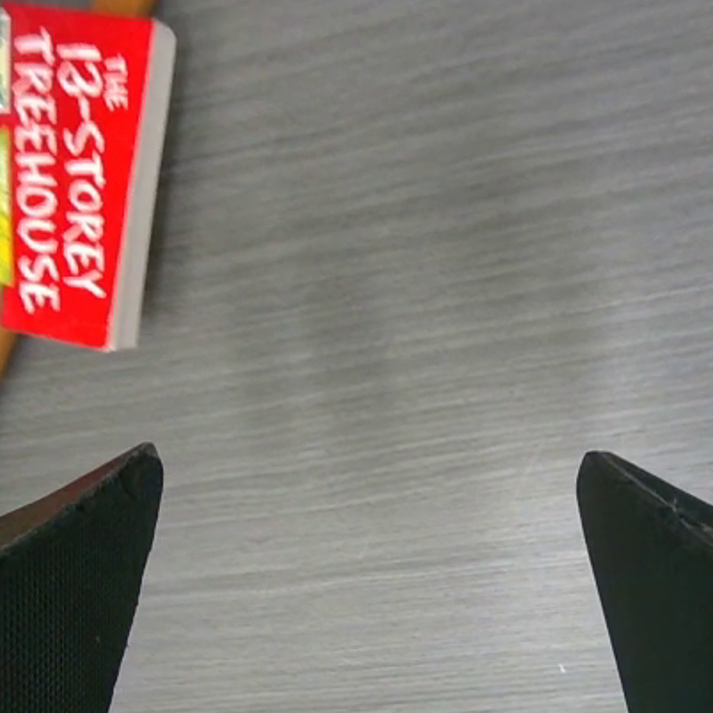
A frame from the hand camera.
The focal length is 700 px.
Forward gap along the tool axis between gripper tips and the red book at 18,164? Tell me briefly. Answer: Looks like 16.4 cm.
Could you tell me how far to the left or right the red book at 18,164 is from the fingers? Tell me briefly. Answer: Estimate: 14.5 cm left.
